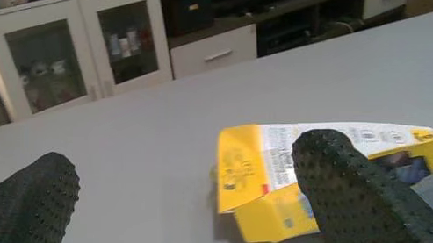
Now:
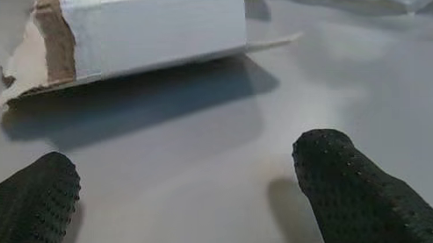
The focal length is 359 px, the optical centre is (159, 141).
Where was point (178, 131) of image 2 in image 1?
out of view
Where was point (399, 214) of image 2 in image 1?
on the gripper
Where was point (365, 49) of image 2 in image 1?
out of view
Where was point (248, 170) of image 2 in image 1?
out of view
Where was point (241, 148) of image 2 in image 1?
out of view
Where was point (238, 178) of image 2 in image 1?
out of view
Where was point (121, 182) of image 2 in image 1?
out of view
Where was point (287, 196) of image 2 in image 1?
out of view
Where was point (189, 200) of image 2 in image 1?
out of view
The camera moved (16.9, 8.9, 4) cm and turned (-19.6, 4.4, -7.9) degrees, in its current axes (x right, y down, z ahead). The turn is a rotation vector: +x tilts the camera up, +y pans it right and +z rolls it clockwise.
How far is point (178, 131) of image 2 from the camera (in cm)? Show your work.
Same point in image 1: out of view, so can't triangulate
Estimated depth ~ 14.2 cm
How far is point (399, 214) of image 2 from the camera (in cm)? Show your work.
Same point in image 1: it moves with the camera, so can't triangulate
Estimated depth ~ 6.2 cm
